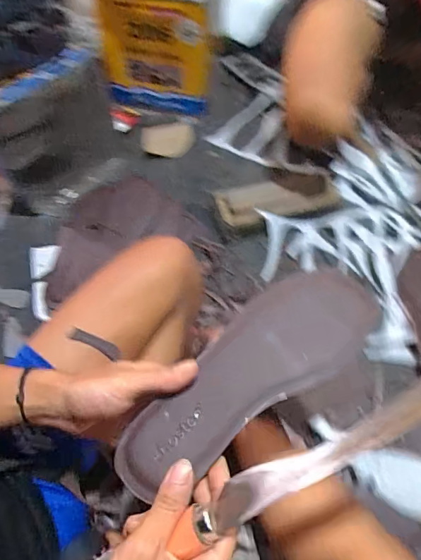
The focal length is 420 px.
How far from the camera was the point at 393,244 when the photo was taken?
0.800m

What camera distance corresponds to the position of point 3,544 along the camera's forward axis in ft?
1.151

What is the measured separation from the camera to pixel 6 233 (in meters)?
0.824

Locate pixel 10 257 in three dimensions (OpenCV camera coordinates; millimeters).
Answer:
(-384, -44, 797)

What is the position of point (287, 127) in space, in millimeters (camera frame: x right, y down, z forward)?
(170, -336, 916)

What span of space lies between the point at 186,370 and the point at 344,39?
652 mm

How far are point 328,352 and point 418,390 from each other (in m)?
0.392

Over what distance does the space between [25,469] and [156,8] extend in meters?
0.832

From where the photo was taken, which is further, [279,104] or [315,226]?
[279,104]

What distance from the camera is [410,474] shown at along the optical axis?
569mm

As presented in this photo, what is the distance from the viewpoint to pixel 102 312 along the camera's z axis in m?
0.498

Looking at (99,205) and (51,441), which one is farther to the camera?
(99,205)

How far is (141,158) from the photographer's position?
2.991ft

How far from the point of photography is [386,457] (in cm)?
58.2

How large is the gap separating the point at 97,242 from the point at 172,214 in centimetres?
15.1

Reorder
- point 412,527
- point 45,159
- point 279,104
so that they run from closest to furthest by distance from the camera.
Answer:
point 412,527, point 45,159, point 279,104

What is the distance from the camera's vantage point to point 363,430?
2.109 feet

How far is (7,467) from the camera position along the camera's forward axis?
1.301 feet

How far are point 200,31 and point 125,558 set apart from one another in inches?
35.11

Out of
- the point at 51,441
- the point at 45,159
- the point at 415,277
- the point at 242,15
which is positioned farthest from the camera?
the point at 242,15

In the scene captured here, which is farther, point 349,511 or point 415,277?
point 415,277

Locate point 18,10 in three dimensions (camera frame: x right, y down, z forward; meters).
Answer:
(-0.311, -0.437, 0.675)

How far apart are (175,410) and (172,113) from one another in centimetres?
81.9
